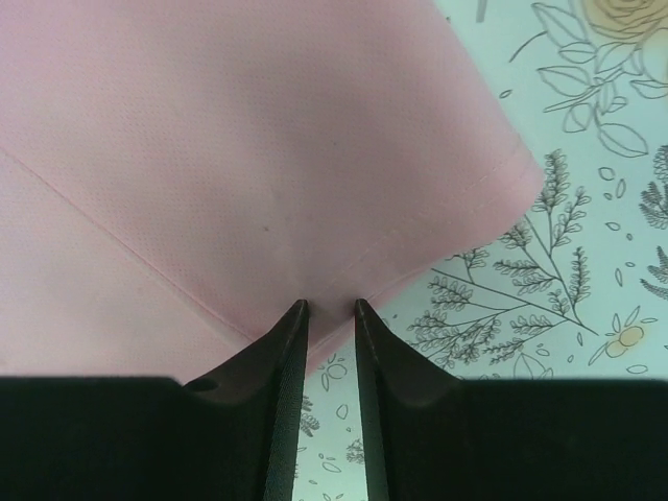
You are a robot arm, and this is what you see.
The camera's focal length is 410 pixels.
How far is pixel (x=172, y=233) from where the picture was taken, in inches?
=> 5.3 in
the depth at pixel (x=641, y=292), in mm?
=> 162 mm
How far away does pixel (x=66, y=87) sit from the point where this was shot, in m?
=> 0.113 m
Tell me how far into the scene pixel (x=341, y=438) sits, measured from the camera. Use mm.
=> 191 mm
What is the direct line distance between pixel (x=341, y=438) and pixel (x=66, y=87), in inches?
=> 6.8 in
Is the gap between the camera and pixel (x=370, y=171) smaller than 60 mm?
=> no
